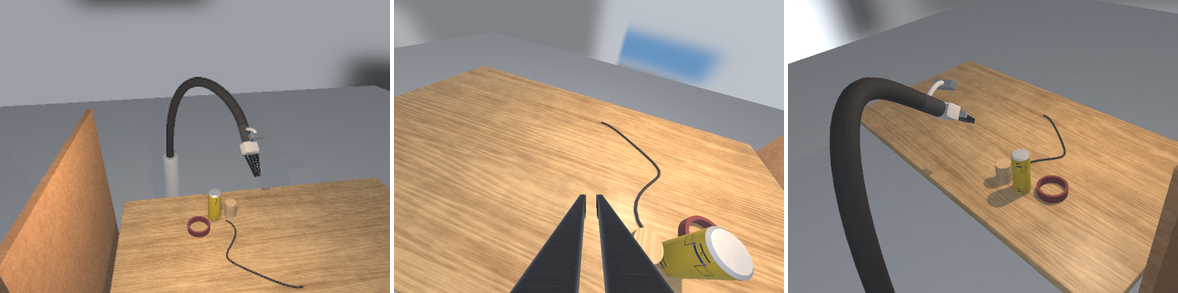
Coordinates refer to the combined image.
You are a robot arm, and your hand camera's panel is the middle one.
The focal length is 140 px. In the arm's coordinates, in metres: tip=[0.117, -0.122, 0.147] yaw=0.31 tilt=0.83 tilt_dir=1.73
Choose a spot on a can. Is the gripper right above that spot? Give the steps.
Can: pixel (706, 256)
Where the gripper would land, going straight down: (576, 236)
Error right in the image: about 0.151 m
Error up in the image: about -0.037 m
Image right, in the arm's axes = (cos(yaw), sin(yaw)) = (cos(0.31), sin(0.31)) = (0.952, 0.305)
Image up, in the arm's axes = (-sin(yaw), cos(yaw)) = (-0.305, 0.952)
Move = error right * image right + error up * image up = 0.151 * (0.952, 0.305) + (-0.037) * (-0.305, 0.952) = (0.155, 0.011) m
Target = tip + move = (0.117, -0.122) + (0.155, 0.011) = (0.272, -0.111) m
Length of the move = sqrt(0.155^2 + 0.011^2) = 0.155 m
Lined up (within 0.02 m)? 0.155 >= 0.02, so no
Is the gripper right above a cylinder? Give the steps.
Cylinder: pixel (649, 243)
Where the gripper would land, going straight down: (576, 236)
Error right in the image: about 0.111 m
Error up in the image: about -0.018 m
Image right, in the arm's axes = (cos(yaw), sin(yaw)) = (cos(0.31), sin(0.31)) = (0.952, 0.305)
Image up, in the arm's axes = (-sin(yaw), cos(yaw)) = (-0.305, 0.952)
Move = error right * image right + error up * image up = 0.111 * (0.952, 0.305) + (-0.018) * (-0.305, 0.952) = (0.111, 0.017) m
Target = tip + move = (0.117, -0.122) + (0.111, 0.017) = (0.228, -0.105) m
Length of the move = sqrt(0.111^2 + 0.017^2) = 0.112 m
Lined up (within 0.02 m)? 0.112 >= 0.02, so no
